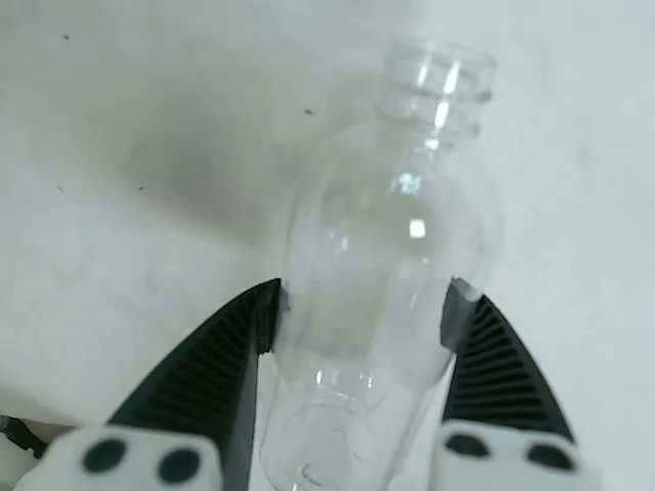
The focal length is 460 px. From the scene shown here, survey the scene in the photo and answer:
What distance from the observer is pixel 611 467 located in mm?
161

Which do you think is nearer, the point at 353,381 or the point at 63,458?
the point at 63,458

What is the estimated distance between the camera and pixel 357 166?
0.117m

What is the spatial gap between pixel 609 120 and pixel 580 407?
9.4cm

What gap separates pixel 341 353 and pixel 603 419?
88mm

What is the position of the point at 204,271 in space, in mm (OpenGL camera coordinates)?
(-42, -8, -146)

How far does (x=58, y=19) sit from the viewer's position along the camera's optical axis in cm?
11.3

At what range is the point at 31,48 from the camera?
4.64 inches

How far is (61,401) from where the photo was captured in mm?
194

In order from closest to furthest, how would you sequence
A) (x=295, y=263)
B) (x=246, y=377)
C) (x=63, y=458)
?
1. (x=63, y=458)
2. (x=246, y=377)
3. (x=295, y=263)

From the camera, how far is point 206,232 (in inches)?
5.45

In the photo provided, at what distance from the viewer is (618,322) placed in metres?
0.132

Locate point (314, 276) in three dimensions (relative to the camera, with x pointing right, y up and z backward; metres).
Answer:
(-0.006, -0.009, -0.135)

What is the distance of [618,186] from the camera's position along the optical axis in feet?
0.368

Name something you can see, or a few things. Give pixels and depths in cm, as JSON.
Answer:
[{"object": "capless bottle", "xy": [394, 205], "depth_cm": 12.0}]

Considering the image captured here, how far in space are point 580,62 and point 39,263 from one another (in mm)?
168

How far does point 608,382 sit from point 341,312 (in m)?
0.085

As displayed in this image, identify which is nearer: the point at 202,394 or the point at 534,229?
the point at 202,394
